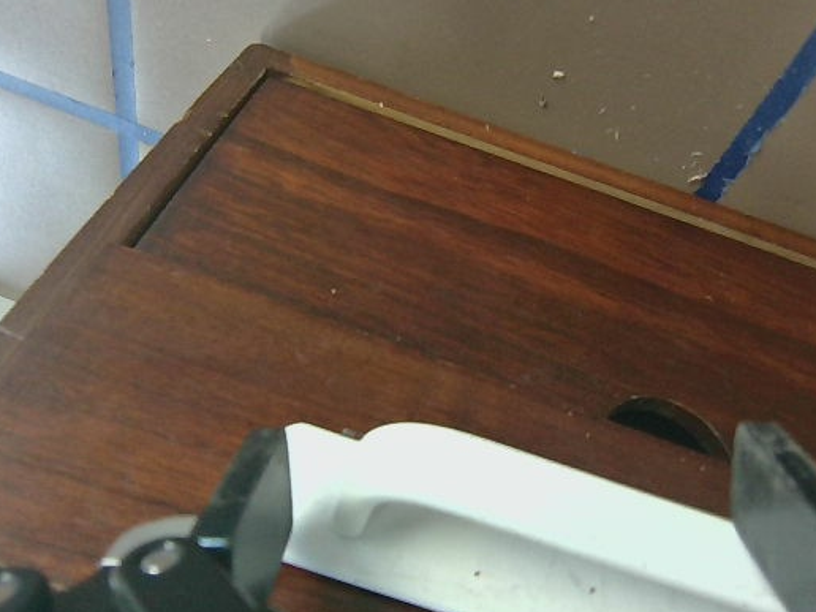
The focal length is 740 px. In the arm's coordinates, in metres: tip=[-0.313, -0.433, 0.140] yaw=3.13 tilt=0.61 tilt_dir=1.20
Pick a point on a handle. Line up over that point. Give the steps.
Handle: pixel (571, 508)
Going straight down, the gripper lands at: (594, 81)
Offset right in the image ≈ 0.015 m, after correcting for the viewing angle (in raw pixels, the point is left of the landing spot)
Offset up in the image ≈ -0.023 m
Image right, in the arm's axes = (cos(yaw), sin(yaw)) = (cos(3.13), sin(3.13)) = (-1.000, 0.012)
Image up, in the arm's axes = (-sin(yaw), cos(yaw)) = (-0.012, -1.000)
Move = offset right × image right + offset up × image up = 0.015 × (-1.000, 0.012) + (-0.023) × (-0.012, -1.000) = (-0.015, 0.023) m
Target = tip + move = (-0.313, -0.433) + (-0.015, 0.023) = (-0.328, -0.410) m
Length of the move = √((-0.015)² + 0.023²) = 0.027 m
Lined up to begin with (within 0.02 m)? 0.027 ≥ 0.02, so no
